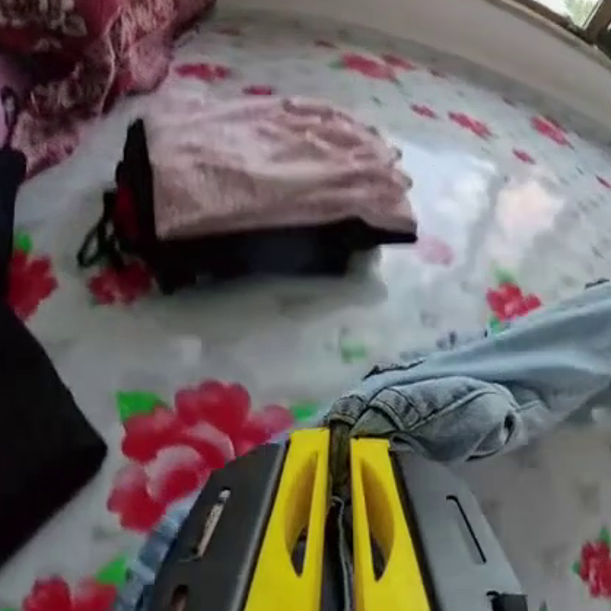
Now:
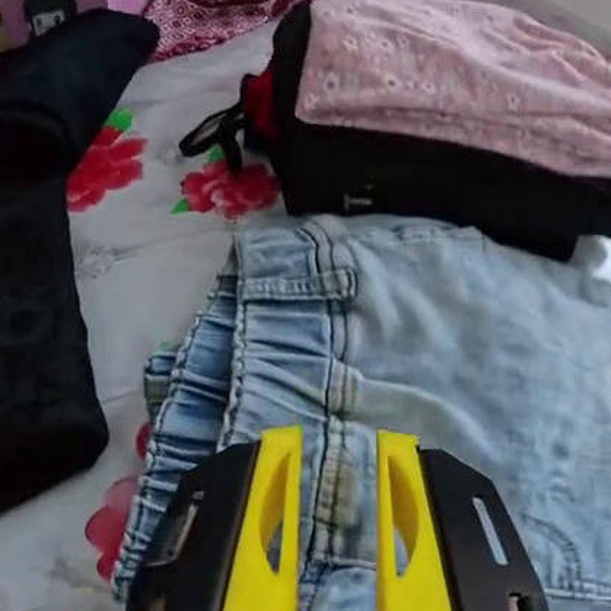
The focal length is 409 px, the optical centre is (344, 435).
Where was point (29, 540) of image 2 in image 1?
[71, 524]
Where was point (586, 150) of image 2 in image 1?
[333, 205]
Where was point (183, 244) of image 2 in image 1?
[105, 329]
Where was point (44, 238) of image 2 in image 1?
[22, 345]
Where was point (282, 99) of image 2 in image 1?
[144, 222]
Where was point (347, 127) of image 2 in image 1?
[188, 236]
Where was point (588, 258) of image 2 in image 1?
[366, 263]
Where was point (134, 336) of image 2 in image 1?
[100, 396]
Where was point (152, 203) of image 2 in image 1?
[73, 304]
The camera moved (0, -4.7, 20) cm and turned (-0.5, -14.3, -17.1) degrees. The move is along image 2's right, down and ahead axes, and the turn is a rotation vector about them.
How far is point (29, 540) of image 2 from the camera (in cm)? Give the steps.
Same point in image 1: (71, 524)
Lens distortion: too large to triangulate
Estimated depth ≈ 19.4 cm
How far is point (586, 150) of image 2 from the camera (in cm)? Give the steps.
Same point in image 1: (333, 205)
Lens distortion: too large to triangulate
Estimated depth ≈ 23.0 cm
